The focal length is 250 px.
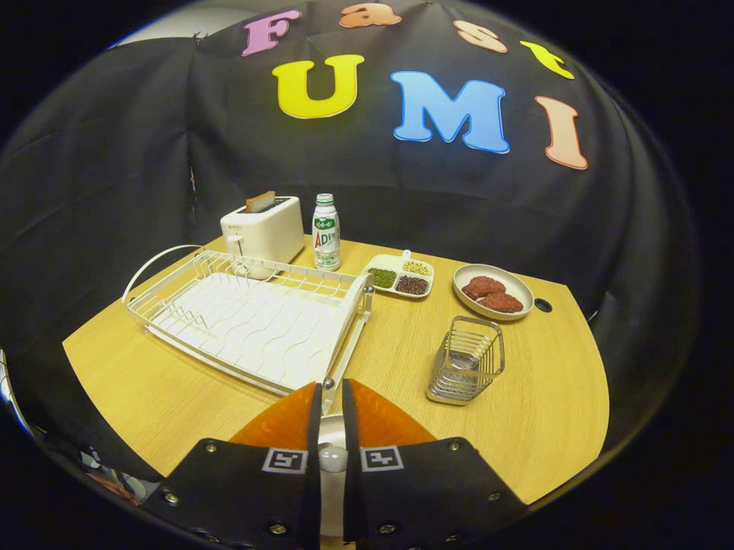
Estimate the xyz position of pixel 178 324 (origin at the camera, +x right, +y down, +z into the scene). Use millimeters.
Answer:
(-353, 105, 368)

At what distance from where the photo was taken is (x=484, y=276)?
574 mm

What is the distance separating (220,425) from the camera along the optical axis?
0.735 ft

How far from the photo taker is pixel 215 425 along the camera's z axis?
8.73 inches

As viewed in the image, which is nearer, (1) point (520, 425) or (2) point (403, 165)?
(1) point (520, 425)

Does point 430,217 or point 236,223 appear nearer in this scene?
point 236,223

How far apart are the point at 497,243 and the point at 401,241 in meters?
0.305

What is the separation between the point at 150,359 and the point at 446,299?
607mm

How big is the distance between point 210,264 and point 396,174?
1.872 feet

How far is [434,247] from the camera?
2.492 ft

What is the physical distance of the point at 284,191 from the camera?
2.503 feet

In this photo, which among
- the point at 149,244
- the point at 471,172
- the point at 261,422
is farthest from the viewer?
the point at 149,244

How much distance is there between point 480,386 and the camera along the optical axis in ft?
0.841

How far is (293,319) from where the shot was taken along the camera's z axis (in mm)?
416

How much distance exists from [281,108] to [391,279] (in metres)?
0.700

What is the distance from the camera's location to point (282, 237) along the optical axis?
21.17 inches

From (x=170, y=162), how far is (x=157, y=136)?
0.157 metres

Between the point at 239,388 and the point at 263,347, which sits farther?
the point at 263,347

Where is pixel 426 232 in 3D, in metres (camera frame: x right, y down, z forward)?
(0.182, -0.148, 0.741)

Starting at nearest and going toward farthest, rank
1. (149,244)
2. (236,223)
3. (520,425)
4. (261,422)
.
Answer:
(261,422)
(520,425)
(236,223)
(149,244)

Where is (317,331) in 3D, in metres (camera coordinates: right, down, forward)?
(-0.080, 0.107, 0.396)

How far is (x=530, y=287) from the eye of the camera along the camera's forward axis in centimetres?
59.3

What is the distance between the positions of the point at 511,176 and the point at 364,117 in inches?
18.08
